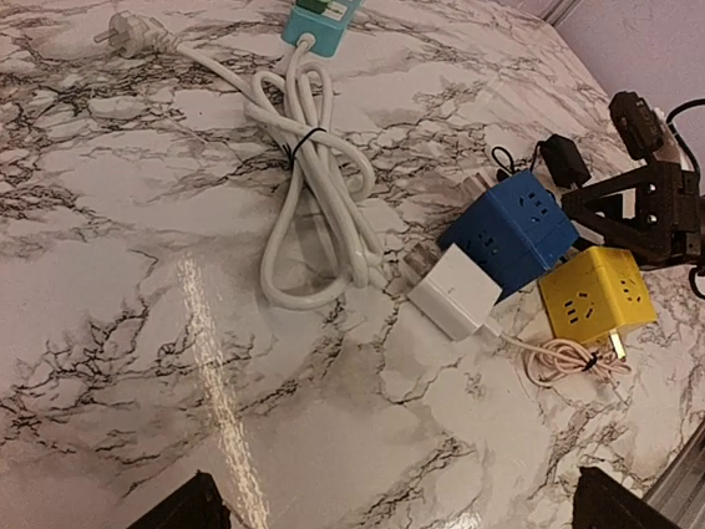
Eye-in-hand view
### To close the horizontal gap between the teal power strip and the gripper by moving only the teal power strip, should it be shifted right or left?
right

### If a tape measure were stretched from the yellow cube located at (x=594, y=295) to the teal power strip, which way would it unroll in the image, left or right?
left

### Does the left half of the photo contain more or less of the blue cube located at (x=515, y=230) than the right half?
less

